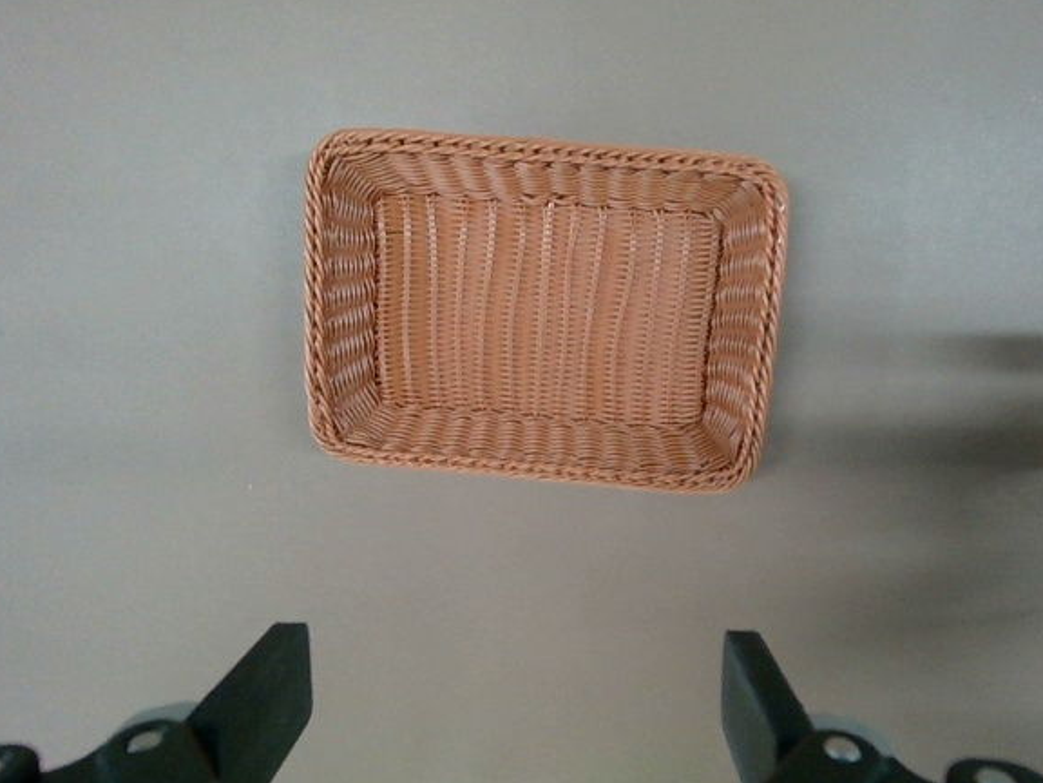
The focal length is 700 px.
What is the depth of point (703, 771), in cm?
65.2
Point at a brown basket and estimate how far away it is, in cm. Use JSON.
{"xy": [533, 309], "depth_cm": 57.0}
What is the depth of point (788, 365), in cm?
57.3
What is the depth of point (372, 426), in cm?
56.6
